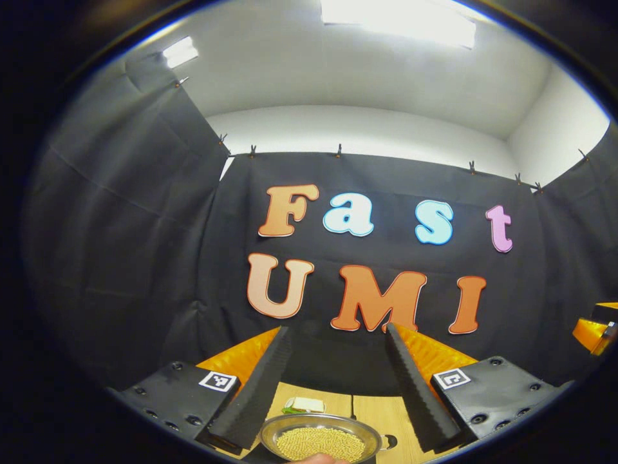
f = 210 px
The direct distance between the surface at <403, 275> and the surface at <383, 194> works out to 0.38 m.
The camera depth at the surface at <383, 194> is 0.79 m.
The distance between the lens and the surface at <287, 135> is 1.86 m.
The z-distance from the camera to the surface at <403, 275> is 0.64 m.
Of the surface at <339, 130> and the surface at <212, 123>, the camera is closer to the surface at <339, 130>.
Looking through the camera, the surface at <338, 184> is about 0.87 m away.
